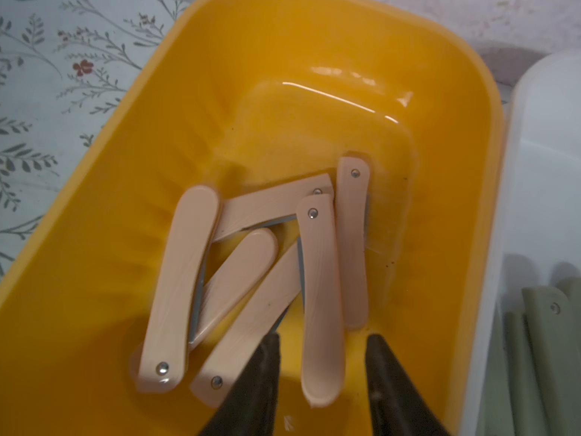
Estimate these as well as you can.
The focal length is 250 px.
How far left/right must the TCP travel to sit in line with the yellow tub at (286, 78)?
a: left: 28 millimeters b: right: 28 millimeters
a
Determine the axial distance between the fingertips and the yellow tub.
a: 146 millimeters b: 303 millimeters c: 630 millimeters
a
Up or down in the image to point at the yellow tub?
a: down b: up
b
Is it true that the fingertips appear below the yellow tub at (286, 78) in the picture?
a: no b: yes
b
